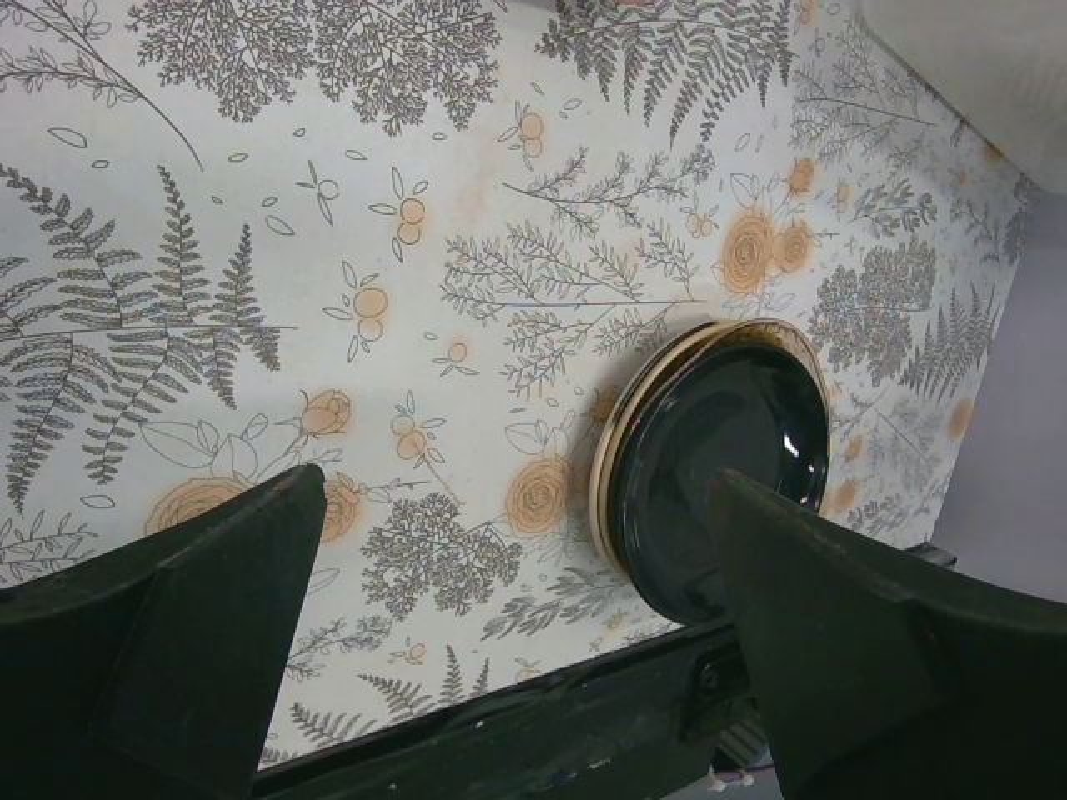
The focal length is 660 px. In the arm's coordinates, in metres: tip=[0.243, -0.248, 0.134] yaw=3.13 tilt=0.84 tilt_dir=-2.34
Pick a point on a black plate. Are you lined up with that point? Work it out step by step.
Black plate: at (742, 409)
Where the gripper would land if lowered straight down: (326, 378)
Error right in the image ≈ 0.209 m
Error up in the image ≈ -0.043 m
Image right, in the arm's axes = (cos(yaw), sin(yaw)) = (cos(3.13), sin(3.13)) = (-1.000, 0.012)
Image up, in the arm's axes = (-sin(yaw), cos(yaw)) = (-0.012, -1.000)
Move = error right × image right + error up × image up = 0.209 × (-1.000, 0.012) + (-0.043) × (-0.012, -1.000) = (-0.208, 0.046) m
Goal = tip + move = (0.243, -0.248) + (-0.208, 0.046) = (0.035, -0.202) m
Length of the move = √((-0.208)² + 0.046²) = 0.213 m
Lined up (within 0.02 m)? 0.213 ≥ 0.02, so no
